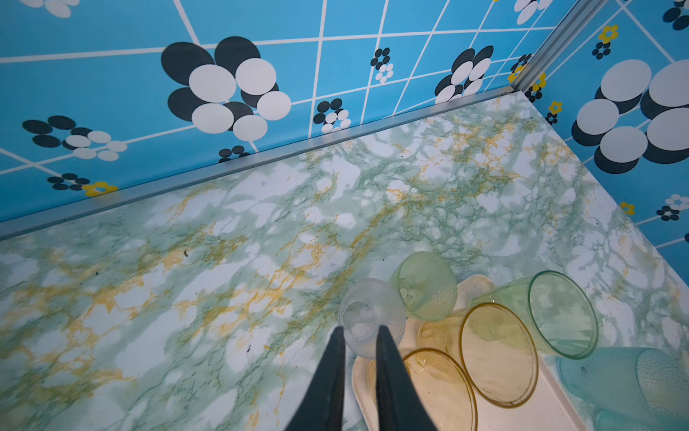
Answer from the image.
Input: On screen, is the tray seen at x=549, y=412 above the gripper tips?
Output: Nope.
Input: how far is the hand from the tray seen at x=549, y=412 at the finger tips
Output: 44.9 centimetres.
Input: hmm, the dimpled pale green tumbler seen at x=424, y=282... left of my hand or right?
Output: Right.
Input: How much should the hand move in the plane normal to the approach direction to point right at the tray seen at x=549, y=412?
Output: 28.2 centimetres right / 32.7 centimetres down.
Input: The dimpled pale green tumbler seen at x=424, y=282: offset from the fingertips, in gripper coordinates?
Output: 8.6 centimetres right / 13.1 centimetres down / 16.5 centimetres forward.
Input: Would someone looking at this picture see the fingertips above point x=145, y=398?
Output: Yep.
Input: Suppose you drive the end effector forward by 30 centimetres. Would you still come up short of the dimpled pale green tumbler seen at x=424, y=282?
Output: Nope.
